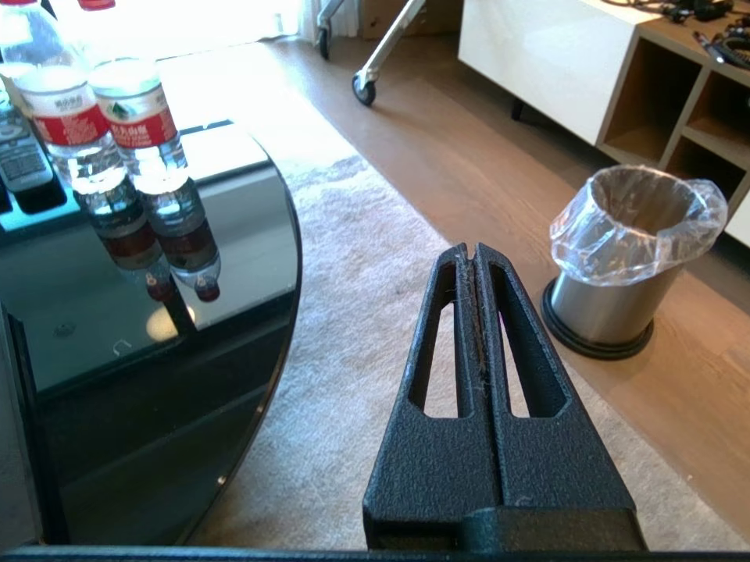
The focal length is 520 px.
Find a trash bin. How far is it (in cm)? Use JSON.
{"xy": [623, 239], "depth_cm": 78.0}
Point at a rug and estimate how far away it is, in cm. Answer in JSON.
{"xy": [289, 504], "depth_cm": 78.4}
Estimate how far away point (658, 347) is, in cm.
102.9
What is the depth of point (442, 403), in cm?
91.3
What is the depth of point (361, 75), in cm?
155.8
